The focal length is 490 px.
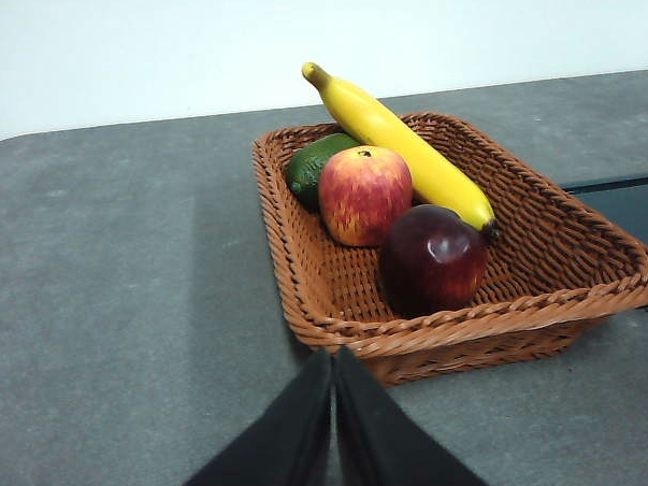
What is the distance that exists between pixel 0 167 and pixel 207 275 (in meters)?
0.360

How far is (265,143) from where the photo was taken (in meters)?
0.424

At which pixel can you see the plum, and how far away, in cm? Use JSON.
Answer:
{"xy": [433, 259], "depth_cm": 26.7}

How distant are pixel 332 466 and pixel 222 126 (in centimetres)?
51.8

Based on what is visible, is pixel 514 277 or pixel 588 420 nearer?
pixel 588 420

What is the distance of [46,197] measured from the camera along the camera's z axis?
1.608 ft

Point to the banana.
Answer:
(406, 151)

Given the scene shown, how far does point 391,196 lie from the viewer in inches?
13.25

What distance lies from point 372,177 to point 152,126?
44.2 cm

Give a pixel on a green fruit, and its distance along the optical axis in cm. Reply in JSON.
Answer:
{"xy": [310, 162], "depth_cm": 39.4}

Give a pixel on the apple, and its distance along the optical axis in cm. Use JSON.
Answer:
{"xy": [365, 195], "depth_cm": 33.2}

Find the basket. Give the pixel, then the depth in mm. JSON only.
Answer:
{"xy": [584, 297], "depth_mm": 229}

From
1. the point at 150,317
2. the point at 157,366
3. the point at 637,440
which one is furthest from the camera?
the point at 150,317

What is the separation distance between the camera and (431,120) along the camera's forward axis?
46.0 cm

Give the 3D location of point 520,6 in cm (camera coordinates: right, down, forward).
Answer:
(28.6, -34.3, 70.8)

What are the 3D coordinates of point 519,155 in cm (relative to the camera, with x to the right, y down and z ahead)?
(21.4, -9.6, 53.3)

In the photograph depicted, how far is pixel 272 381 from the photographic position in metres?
0.275

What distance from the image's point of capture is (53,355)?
30.1 centimetres

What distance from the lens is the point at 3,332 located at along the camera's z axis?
0.320m

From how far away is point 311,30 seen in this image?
66.6cm

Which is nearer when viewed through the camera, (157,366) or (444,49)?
(157,366)

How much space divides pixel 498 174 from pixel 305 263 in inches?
7.12
